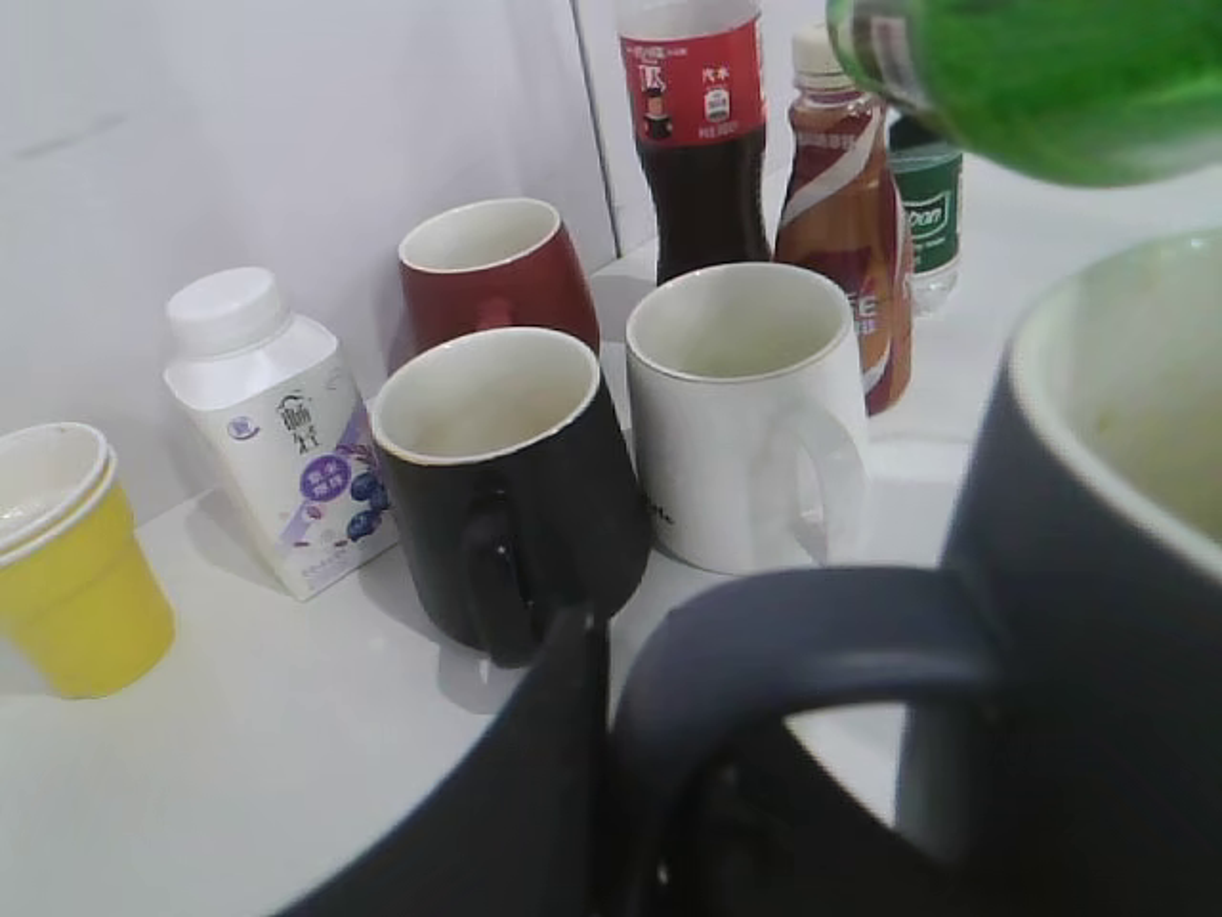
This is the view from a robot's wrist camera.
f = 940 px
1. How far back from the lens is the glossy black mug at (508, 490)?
approx. 30.0 cm
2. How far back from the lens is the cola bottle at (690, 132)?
approx. 42.2 cm
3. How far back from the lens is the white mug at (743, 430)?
approx. 31.8 cm
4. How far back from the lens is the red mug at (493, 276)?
approx. 42.1 cm
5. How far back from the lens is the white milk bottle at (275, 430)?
approx. 35.0 cm
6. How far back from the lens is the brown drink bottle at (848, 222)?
approx. 38.4 cm
